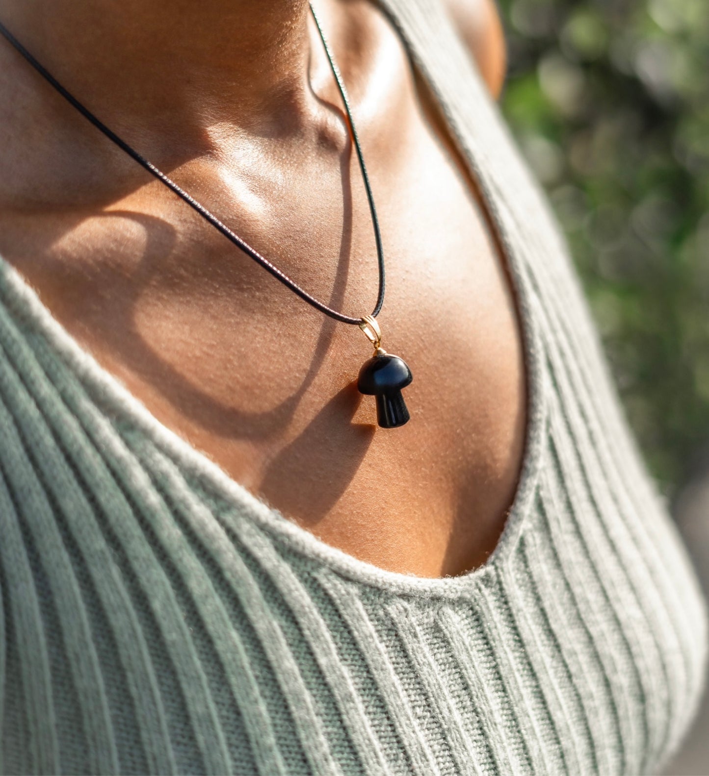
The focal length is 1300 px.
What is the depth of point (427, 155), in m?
0.415
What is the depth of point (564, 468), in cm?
39.7
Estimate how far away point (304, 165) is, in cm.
38.3
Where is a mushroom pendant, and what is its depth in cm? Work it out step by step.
Location: (383, 379)
Edges: (368, 315), (395, 428)
Size in pixels = √((395 − 368)² + (428 − 315)²) = 116 px
True size ≈ 3.2 cm
Distance from the camera = focal length × true size / size in pixels = 1300 × 3.2 / 116 = 35.9 cm
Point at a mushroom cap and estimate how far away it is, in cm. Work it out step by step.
Location: (383, 375)
Edges: (357, 381), (410, 369)
Size in pixels = √((410 − 357)² + (381 − 369)²) = 54 px
True size ≈ 1.5 cm
Distance from the camera = focal length × true size / size in pixels = 1300 × 1.5 / 54 = 36.1 cm
